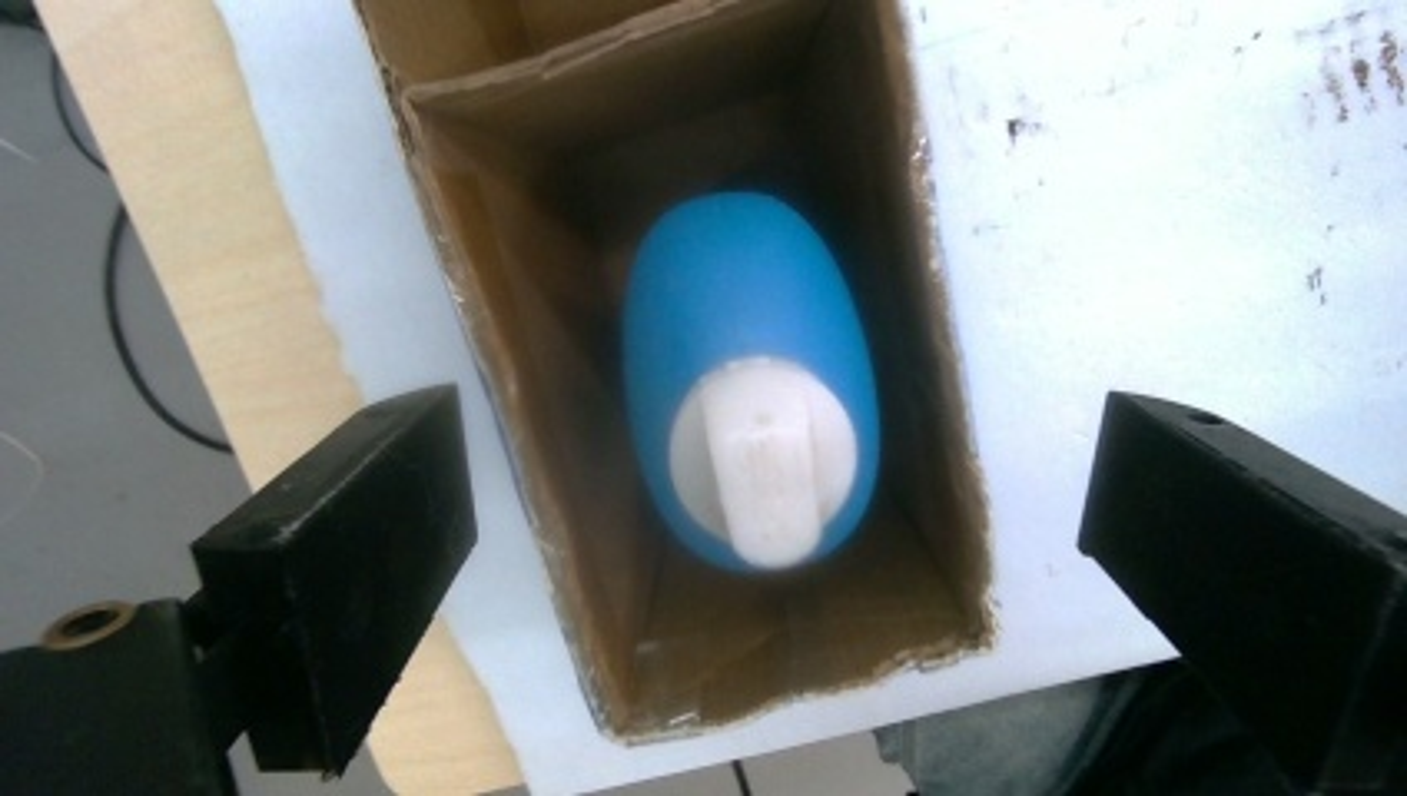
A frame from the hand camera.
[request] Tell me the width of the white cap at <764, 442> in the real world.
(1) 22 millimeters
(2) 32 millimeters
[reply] (2) 32 millimeters
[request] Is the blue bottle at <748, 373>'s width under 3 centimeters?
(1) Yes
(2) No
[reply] (2) No
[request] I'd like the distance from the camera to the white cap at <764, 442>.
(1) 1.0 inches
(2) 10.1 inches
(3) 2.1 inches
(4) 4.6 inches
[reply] (4) 4.6 inches
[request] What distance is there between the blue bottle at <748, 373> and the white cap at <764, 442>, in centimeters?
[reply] 1.5 centimeters
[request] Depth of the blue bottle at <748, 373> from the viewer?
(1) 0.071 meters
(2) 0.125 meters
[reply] (2) 0.125 meters
